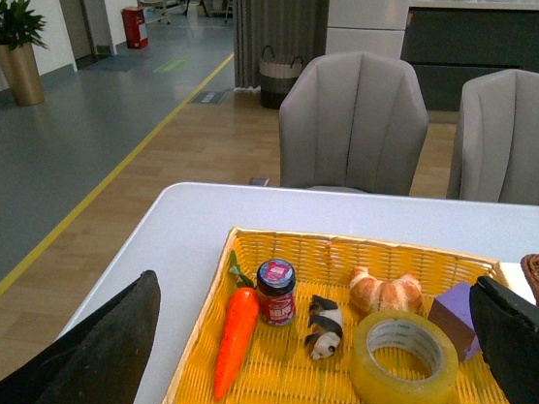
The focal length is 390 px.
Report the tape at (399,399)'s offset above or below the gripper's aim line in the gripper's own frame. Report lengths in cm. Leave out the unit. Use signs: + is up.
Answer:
-28.4
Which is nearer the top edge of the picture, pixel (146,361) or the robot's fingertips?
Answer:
the robot's fingertips
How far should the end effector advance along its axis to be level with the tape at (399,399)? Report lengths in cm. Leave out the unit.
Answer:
15.3
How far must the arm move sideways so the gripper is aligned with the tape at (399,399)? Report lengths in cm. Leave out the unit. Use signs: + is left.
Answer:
-11.3
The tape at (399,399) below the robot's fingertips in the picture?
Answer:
yes
